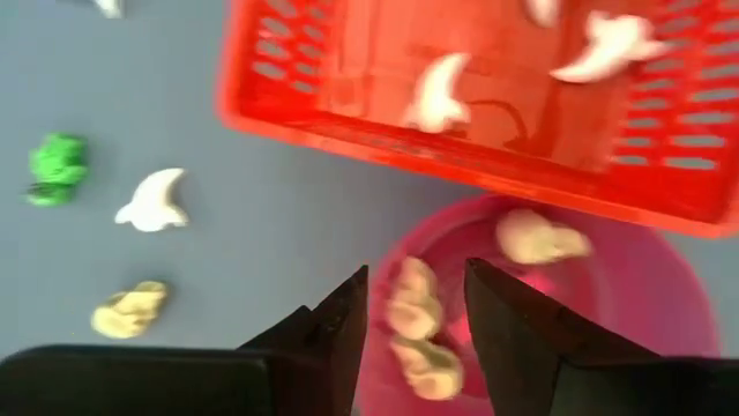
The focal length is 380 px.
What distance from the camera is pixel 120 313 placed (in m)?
0.167

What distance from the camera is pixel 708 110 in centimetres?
11.2

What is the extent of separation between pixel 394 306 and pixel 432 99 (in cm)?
8.5

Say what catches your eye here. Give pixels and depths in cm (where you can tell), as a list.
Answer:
- pink bowl (647, 277)
- loose trinket (150, 199): 16.7 cm

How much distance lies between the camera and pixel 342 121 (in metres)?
0.154

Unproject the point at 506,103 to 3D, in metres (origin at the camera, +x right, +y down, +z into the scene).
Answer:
(0.055, -0.044, 0.153)

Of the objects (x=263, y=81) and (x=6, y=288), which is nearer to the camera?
(x=263, y=81)

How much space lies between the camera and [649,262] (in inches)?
6.08

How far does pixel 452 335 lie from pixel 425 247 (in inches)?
1.66

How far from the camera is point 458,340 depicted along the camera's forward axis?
169 millimetres

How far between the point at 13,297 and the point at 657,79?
31.0 centimetres

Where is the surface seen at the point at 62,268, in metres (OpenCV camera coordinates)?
(-0.157, 0.029, 0.187)

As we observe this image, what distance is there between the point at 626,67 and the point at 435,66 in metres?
0.074

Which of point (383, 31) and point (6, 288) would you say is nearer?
point (383, 31)

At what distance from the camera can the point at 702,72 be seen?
11.7cm

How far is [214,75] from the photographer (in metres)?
0.165

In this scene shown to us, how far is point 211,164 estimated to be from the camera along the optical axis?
17.1 cm

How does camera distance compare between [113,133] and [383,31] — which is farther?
[113,133]
